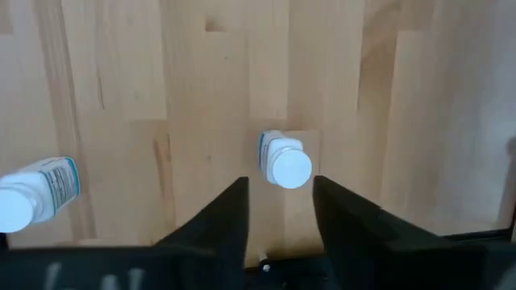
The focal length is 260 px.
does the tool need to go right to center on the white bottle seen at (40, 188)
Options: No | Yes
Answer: No
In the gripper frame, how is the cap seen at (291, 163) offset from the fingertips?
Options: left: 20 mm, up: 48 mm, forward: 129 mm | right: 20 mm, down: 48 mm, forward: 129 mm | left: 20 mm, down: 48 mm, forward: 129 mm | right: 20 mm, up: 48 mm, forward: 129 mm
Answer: right: 20 mm, down: 48 mm, forward: 129 mm
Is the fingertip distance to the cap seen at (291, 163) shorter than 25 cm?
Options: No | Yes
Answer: Yes
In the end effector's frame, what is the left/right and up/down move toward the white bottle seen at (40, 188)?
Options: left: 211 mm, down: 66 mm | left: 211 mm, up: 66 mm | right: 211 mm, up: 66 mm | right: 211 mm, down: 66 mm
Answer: left: 211 mm, down: 66 mm
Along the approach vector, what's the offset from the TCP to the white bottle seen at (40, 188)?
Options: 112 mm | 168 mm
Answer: 112 mm
